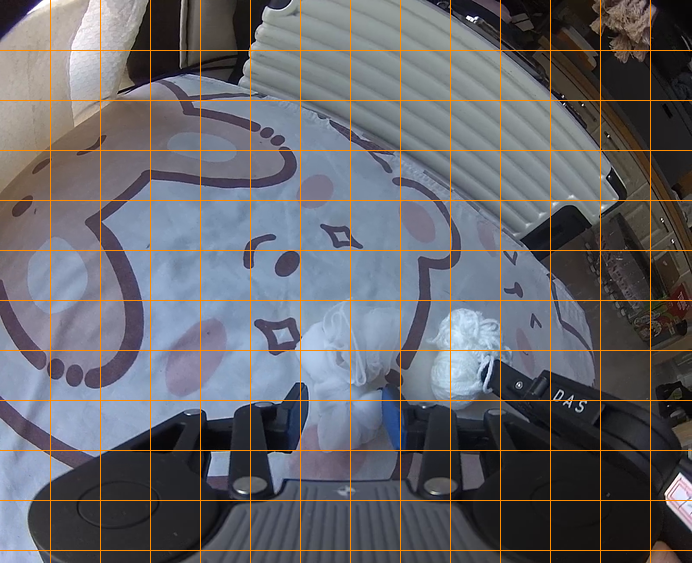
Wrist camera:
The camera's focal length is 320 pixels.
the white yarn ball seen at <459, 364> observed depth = 196 mm
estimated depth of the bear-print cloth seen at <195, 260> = 195 mm
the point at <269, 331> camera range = 196 mm
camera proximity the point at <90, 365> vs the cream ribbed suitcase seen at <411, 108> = The point at <90, 365>
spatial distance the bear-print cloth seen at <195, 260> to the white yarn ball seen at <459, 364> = 184 mm
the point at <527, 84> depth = 224 mm
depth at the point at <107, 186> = 187 mm
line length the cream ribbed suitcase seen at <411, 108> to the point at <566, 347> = 347 mm
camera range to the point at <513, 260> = 355 mm
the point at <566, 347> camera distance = 349 mm
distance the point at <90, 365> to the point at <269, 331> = 115 mm
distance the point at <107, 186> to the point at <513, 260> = 429 mm
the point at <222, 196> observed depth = 226 mm
